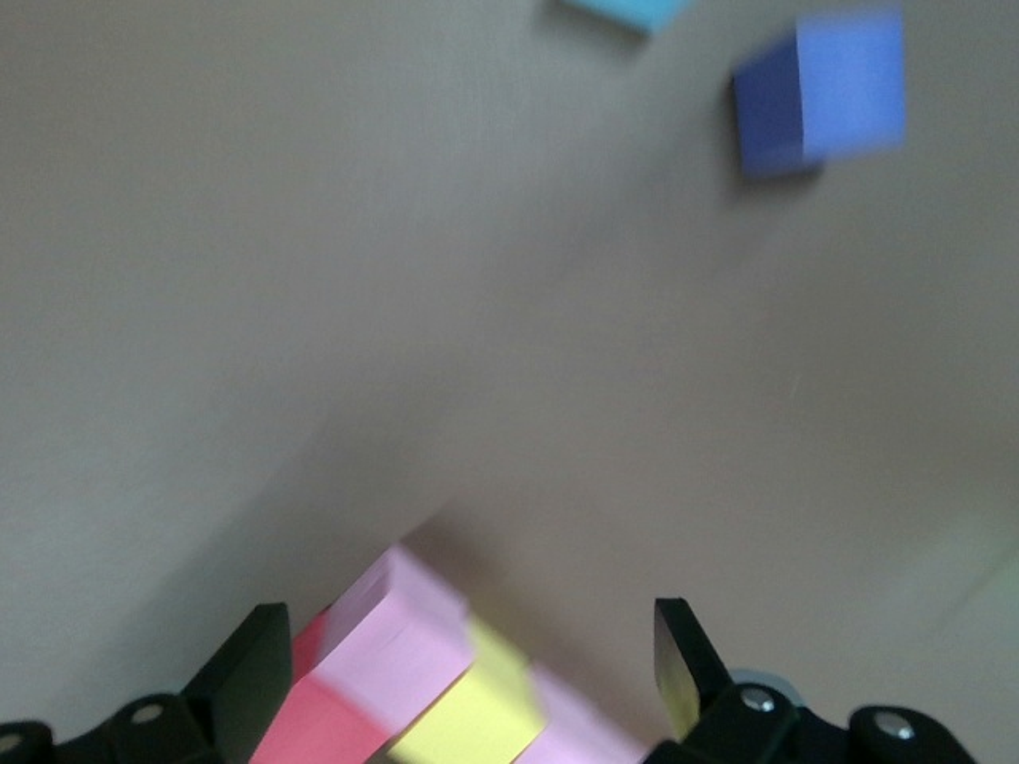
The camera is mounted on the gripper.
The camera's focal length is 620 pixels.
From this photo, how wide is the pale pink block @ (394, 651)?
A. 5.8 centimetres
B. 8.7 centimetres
B
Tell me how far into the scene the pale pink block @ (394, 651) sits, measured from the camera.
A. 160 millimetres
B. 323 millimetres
B
